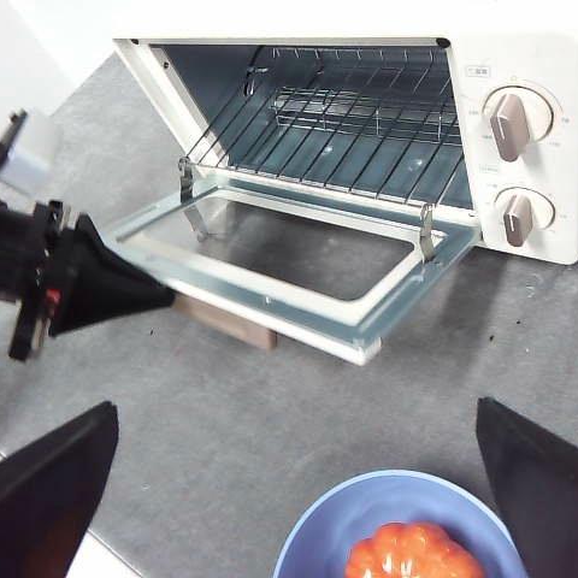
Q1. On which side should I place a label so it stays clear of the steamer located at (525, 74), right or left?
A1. Left.

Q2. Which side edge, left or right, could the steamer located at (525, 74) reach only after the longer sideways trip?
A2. Left.

